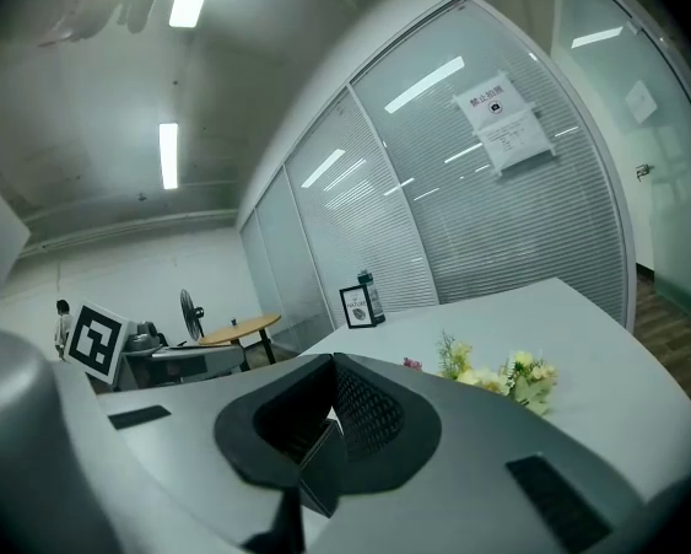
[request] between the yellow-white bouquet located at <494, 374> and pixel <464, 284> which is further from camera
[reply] pixel <464, 284>
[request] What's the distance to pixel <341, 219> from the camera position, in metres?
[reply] 1.481
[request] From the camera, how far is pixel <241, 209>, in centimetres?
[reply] 315.7
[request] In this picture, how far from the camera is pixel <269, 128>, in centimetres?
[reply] 191.0
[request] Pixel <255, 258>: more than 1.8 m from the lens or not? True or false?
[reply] true
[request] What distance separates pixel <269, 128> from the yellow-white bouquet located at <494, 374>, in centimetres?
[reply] 297.2
